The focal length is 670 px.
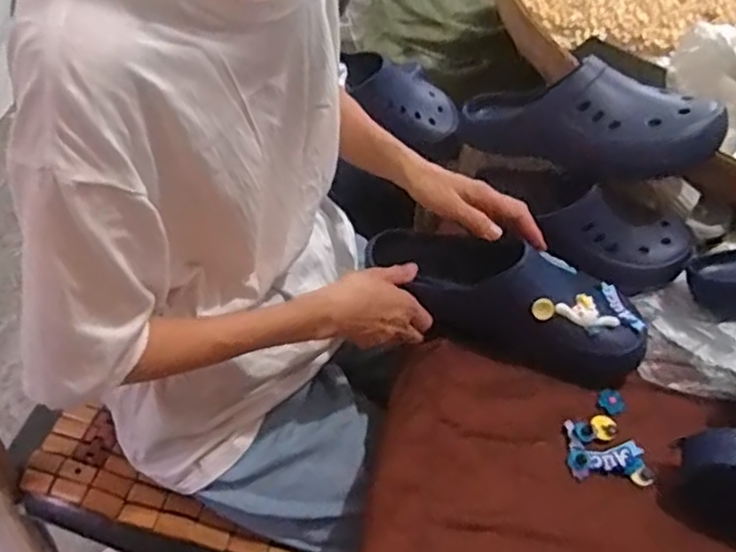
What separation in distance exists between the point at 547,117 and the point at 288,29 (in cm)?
36.5

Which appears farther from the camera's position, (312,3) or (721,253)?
(721,253)

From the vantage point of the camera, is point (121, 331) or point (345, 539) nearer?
point (121, 331)

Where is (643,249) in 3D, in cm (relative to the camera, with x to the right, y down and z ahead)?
(30.2, -2.9, 76.0)

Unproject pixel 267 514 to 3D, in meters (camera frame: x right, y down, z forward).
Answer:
(-0.107, 0.254, 0.711)

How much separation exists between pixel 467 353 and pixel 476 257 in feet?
0.326

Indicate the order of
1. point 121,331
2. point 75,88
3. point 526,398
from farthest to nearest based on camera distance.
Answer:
1. point 526,398
2. point 121,331
3. point 75,88

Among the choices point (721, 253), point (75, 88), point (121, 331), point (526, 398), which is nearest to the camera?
point (75, 88)

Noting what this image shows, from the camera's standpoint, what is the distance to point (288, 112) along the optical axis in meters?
0.565

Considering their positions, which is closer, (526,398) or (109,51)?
(109,51)

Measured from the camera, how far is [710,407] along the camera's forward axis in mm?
677

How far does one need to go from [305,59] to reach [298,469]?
0.417 metres

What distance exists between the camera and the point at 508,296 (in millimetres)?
659

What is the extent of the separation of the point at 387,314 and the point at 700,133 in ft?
1.238

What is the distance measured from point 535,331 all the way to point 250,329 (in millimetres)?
280

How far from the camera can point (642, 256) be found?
2.490ft

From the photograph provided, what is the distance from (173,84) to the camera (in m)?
0.437

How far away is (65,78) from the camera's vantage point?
1.236ft

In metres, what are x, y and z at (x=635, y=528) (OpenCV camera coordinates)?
(0.235, 0.223, 0.608)

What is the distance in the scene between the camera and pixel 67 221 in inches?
16.47

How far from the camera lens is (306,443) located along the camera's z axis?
71.9 cm

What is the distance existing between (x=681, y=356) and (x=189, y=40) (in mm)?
573

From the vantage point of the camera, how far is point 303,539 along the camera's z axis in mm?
724
